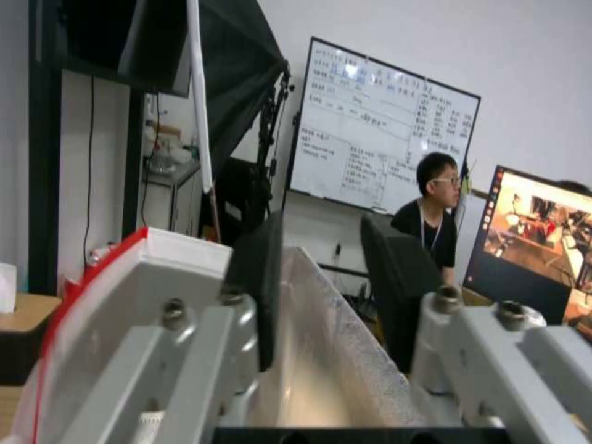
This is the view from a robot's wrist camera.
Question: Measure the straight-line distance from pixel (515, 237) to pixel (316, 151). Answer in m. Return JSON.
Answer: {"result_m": 1.33}

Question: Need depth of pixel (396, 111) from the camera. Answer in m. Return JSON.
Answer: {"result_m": 2.16}

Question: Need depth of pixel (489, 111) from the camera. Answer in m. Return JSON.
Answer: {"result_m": 2.35}

